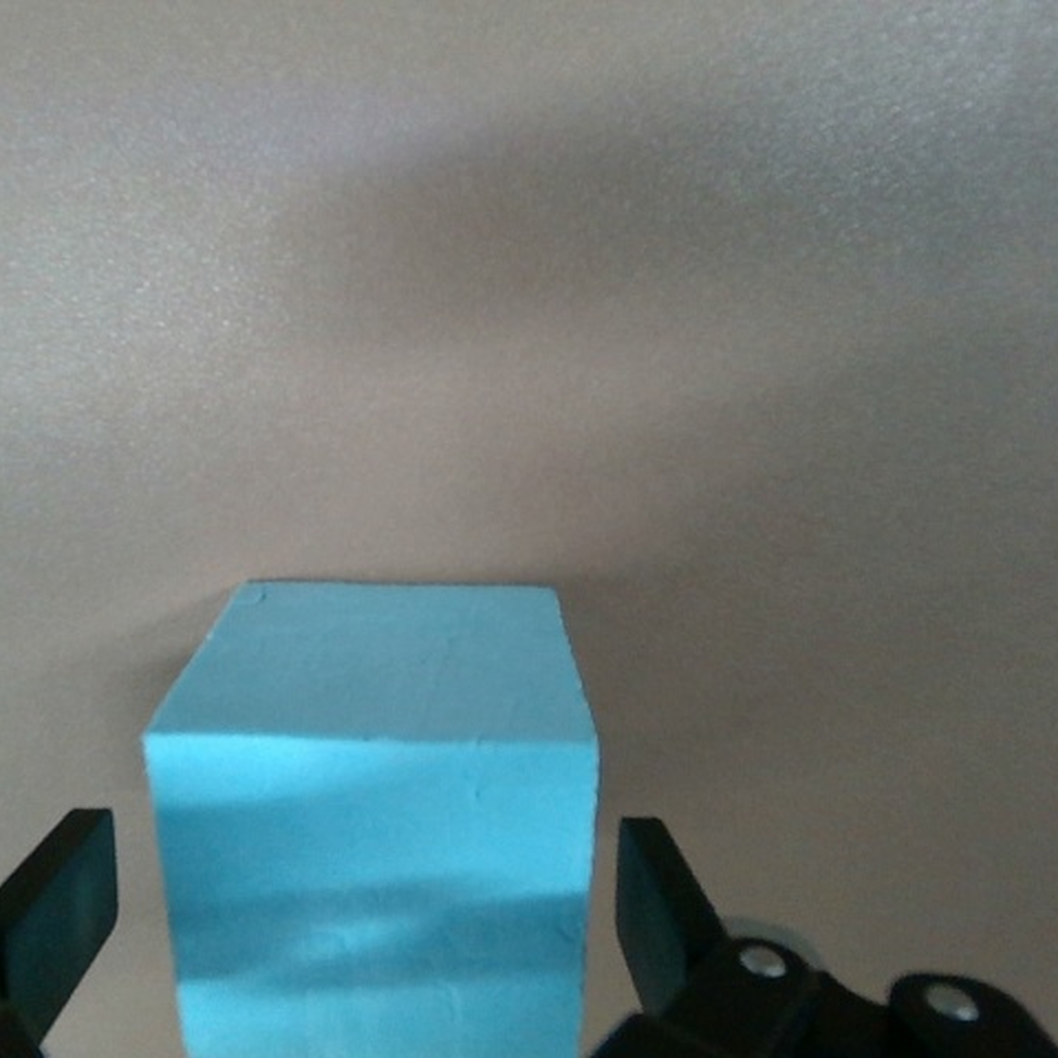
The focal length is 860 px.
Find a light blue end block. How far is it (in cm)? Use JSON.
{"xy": [373, 750], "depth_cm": 11.2}
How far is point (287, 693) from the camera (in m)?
0.124
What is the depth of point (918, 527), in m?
0.160
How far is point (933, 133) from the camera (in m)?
0.140
